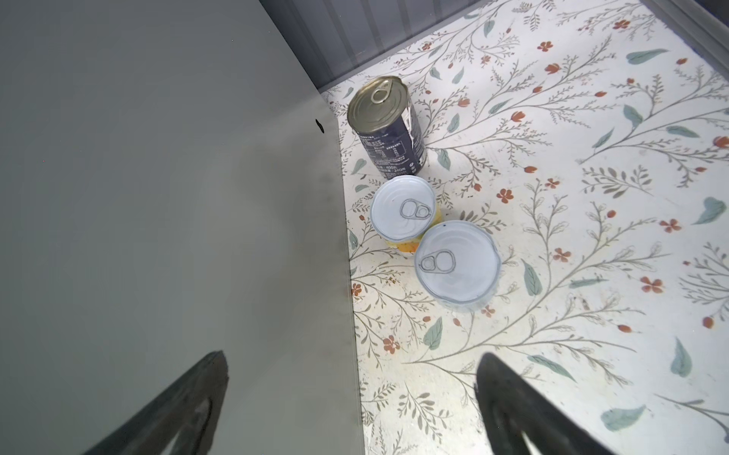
The segment joining point column 589, row 223 and the dark-blue can at pixel column 388, row 126 has a length of 22.0 cm.
The actual distance between point column 237, row 365 and point column 645, row 440 is close to 30.0 cm.
Measured point to point, point column 575, row 428 and point column 597, row 143 are 32.6 cm apart.
